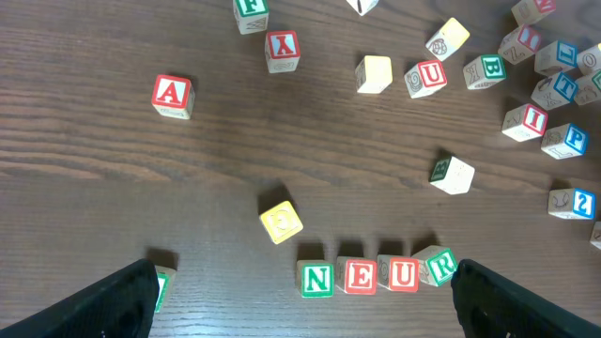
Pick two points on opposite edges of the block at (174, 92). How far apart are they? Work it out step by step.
Physical span ≈ 3.7 cm
Opposite edges: (170, 116), (177, 77)
Span in pixels = √((177 - 170)² + (116 - 77)²) = 40 px
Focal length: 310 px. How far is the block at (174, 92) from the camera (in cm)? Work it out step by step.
Depth = focal length × physical span / span in pixels = 310 × 3.7 / 40 = 28.7 cm
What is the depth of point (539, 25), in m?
0.418
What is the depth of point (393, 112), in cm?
35.2
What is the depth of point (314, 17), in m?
0.352
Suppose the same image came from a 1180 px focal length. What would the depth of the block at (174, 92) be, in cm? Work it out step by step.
Depth = focal length × physical span / span in pixels = 1180 × 3.7 / 40 = 109.2 cm
